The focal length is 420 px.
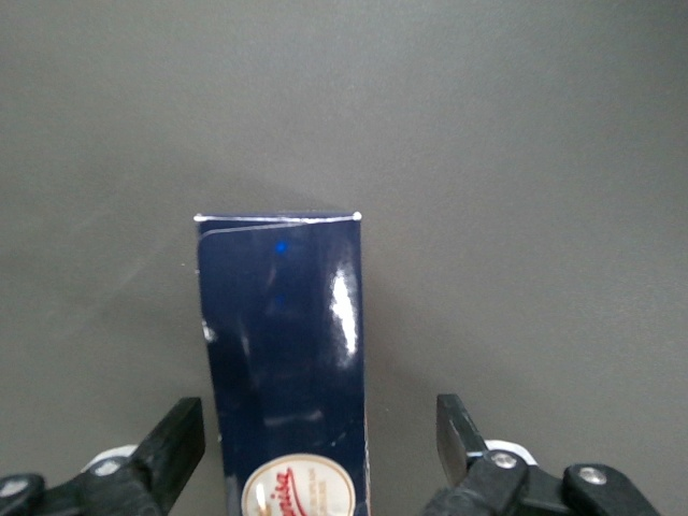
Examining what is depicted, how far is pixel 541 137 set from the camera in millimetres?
227

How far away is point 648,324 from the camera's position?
241 millimetres

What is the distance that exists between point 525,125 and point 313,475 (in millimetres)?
203

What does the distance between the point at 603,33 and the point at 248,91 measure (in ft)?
0.629

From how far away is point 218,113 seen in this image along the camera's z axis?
0.221 m

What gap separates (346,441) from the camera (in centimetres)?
12.5

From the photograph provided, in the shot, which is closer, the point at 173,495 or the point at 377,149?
the point at 173,495

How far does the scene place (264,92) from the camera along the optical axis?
0.722ft

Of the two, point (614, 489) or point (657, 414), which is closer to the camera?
point (614, 489)

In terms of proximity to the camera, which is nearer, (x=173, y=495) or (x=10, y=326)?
(x=173, y=495)

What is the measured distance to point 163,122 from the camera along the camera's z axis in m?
0.221

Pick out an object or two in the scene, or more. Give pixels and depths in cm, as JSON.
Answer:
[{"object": "box", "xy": [282, 324], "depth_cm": 11.8}]

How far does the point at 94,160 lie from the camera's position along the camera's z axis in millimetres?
222

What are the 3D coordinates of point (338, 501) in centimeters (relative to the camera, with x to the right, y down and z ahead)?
(-0.3, 7.1, 12.4)

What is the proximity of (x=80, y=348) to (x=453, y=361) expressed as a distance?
0.213m

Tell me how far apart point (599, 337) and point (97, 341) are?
0.288 metres

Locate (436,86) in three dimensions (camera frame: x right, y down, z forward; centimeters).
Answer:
(4.8, -9.5, 22.2)

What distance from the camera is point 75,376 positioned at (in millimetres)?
236
